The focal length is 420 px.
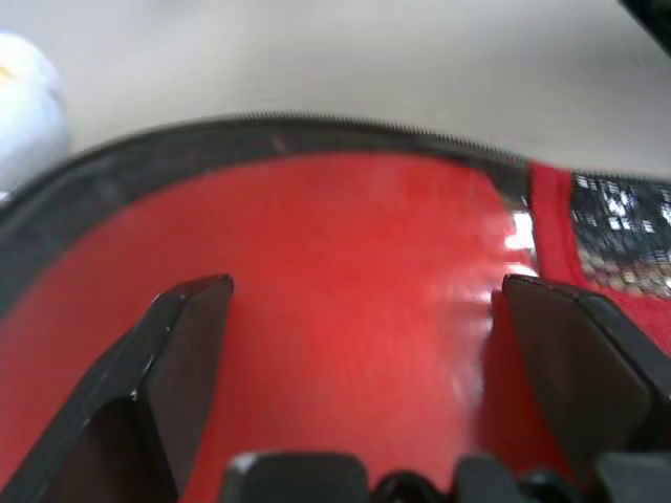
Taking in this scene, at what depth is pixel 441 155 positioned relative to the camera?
12.9cm

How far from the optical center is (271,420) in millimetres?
89

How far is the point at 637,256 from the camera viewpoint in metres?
0.11

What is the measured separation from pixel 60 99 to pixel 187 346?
17.5 centimetres

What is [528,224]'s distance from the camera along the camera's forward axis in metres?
0.12

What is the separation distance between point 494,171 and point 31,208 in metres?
0.13

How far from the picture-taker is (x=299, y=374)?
0.311 ft

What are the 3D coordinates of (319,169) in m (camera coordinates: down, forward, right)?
(-0.025, 0.126, -0.005)

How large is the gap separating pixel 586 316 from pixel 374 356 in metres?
0.04

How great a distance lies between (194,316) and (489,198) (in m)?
0.09

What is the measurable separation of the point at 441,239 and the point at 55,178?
11.2 centimetres

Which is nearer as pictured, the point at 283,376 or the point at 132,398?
the point at 132,398

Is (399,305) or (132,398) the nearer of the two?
(132,398)

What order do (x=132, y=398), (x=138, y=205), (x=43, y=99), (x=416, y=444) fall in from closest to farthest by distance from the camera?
(x=132, y=398)
(x=416, y=444)
(x=138, y=205)
(x=43, y=99)

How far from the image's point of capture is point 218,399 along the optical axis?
90 millimetres

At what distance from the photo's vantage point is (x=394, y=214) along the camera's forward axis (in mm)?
118

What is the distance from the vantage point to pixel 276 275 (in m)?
0.11

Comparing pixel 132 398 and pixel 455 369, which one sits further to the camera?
pixel 455 369

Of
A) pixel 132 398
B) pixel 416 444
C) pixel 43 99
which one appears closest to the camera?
pixel 132 398

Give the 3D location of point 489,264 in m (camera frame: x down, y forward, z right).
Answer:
(0.003, 0.111, 0.041)

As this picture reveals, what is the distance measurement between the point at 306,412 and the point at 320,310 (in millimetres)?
24

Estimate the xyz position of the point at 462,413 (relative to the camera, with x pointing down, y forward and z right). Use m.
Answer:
(0.035, 0.091, 0.028)

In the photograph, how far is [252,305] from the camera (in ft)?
0.34
